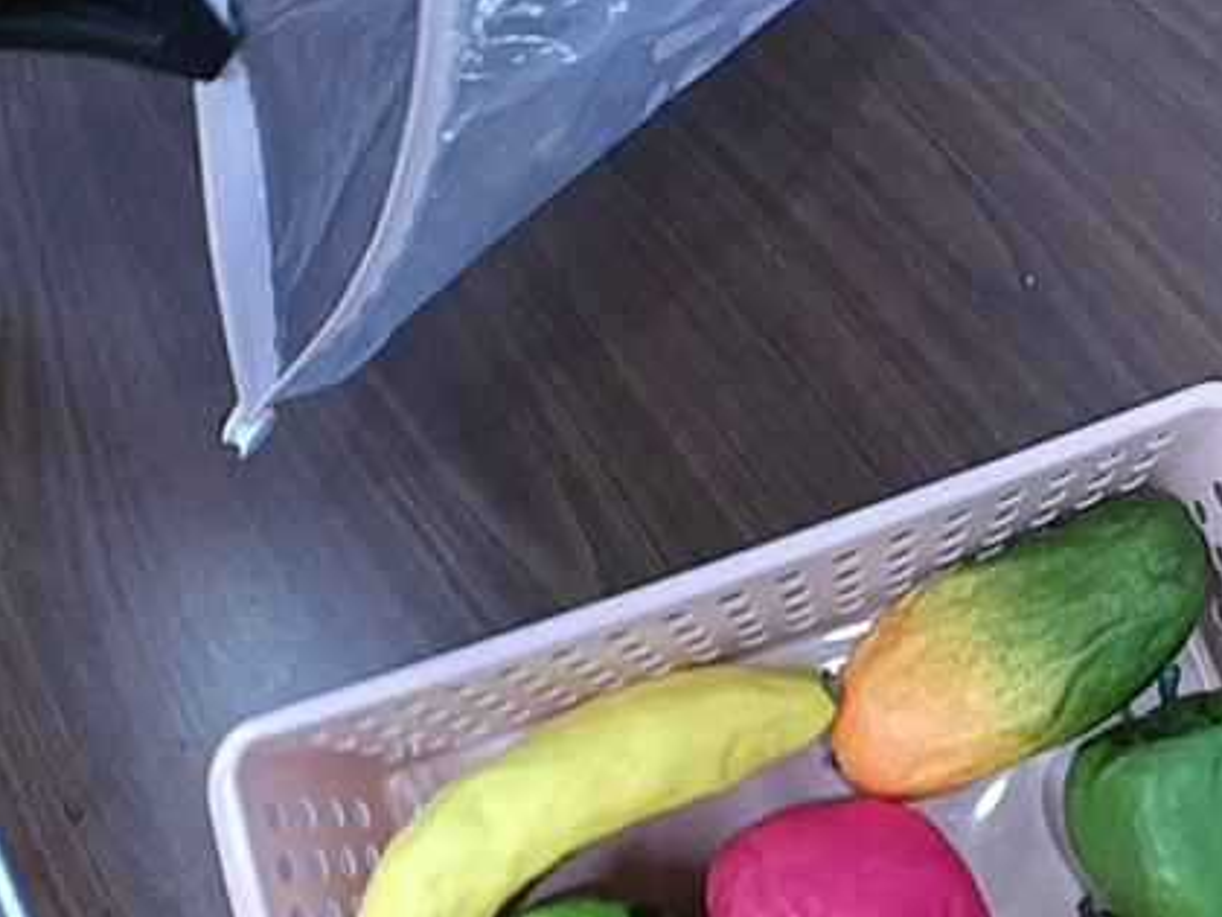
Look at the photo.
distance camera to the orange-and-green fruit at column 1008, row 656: 24.2 cm
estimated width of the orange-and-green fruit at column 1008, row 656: 5.2 cm
